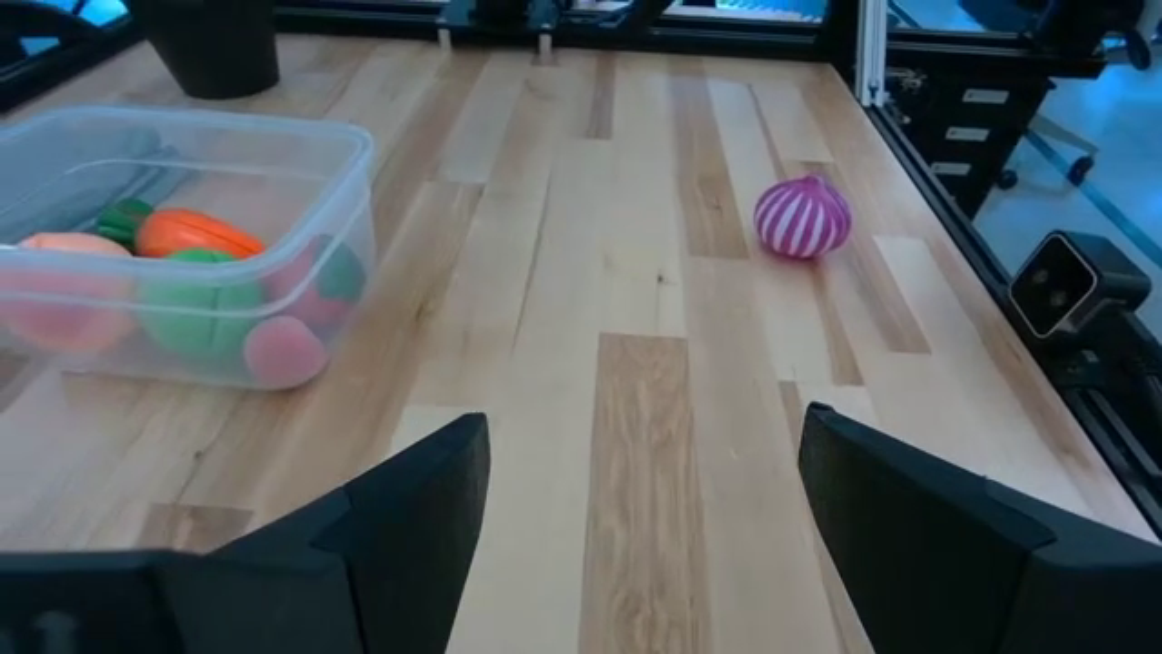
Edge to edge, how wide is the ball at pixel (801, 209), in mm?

The span of the ball at pixel (801, 209) from edge to edge is 54mm.

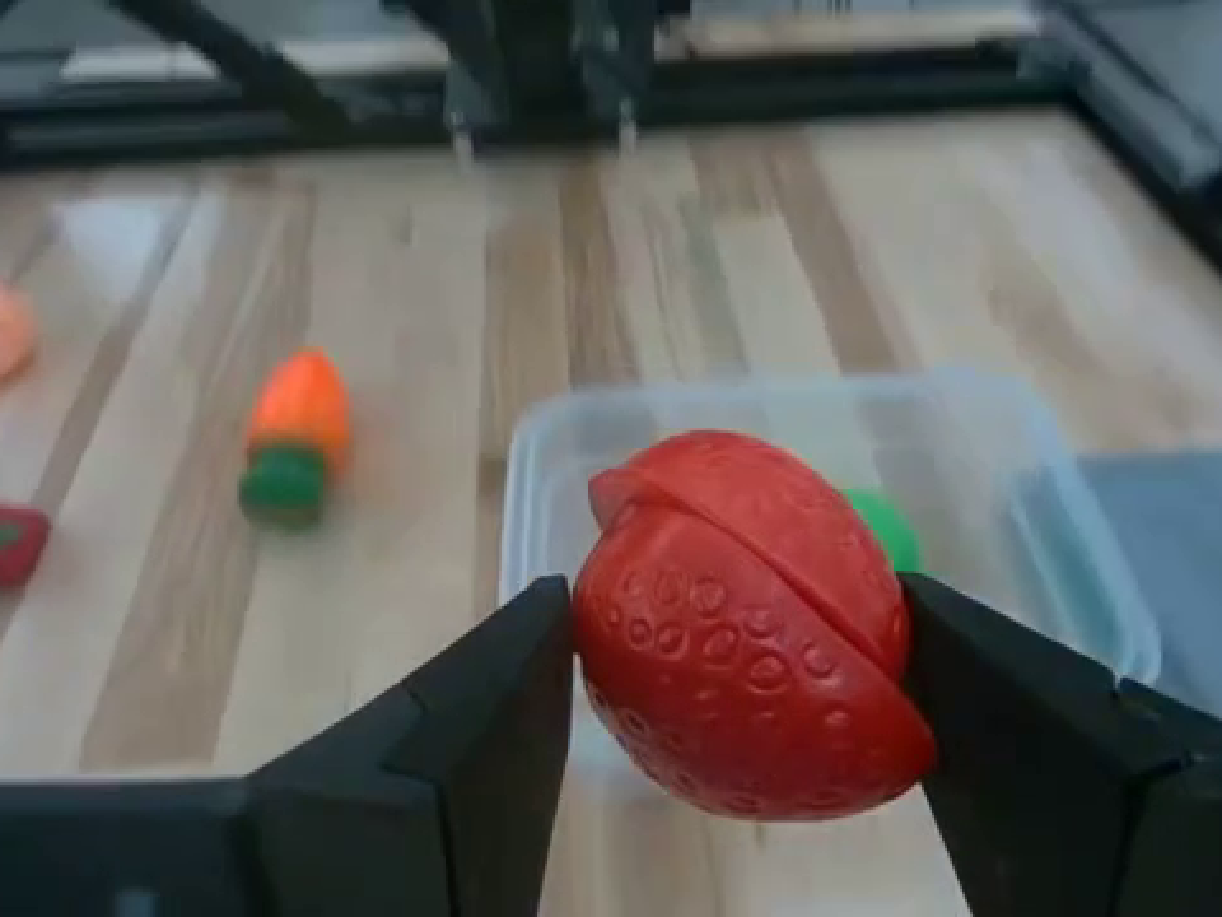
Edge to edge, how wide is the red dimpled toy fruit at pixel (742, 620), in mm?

The span of the red dimpled toy fruit at pixel (742, 620) from edge to edge is 37mm.

